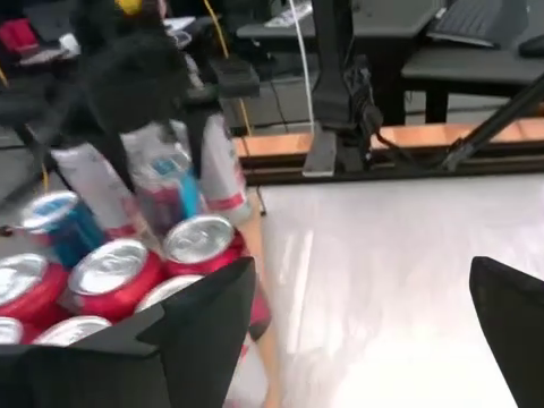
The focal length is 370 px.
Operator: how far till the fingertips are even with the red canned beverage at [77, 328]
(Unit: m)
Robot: 0.089 m ahead.
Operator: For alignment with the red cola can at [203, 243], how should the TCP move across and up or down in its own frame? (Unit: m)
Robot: You'd move 0.103 m left and 0.063 m down.
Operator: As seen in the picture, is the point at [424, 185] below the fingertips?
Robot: No.
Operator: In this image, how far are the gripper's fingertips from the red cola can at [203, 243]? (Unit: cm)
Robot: It measures 19.3 cm.
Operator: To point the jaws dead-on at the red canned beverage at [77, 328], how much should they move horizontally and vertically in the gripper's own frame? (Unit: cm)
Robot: Shift 16.4 cm left and 9.1 cm down.
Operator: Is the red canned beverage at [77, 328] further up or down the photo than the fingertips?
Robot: In the photo, the red canned beverage at [77, 328] appears further down.
